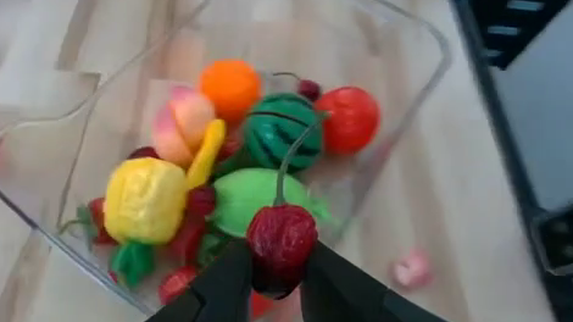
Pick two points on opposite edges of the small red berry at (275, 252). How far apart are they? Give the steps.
Real size ~ 2.4 cm
Endpoints: (261, 293), (293, 204)
Size in pixels = sqrt((293 - 261)**2 + (293 - 204)**2) = 95 px
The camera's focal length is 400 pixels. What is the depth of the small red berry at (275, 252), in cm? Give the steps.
Depth = focal length * real size / size in pixels = 400 * 2.4 / 95 = 10.1 cm
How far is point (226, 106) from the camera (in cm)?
31.2
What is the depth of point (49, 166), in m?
0.306
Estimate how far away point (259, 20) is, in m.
0.409
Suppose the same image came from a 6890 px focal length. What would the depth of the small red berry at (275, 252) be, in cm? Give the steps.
Depth = focal length * real size / size in pixels = 6890 * 2.4 / 95 = 174.1 cm
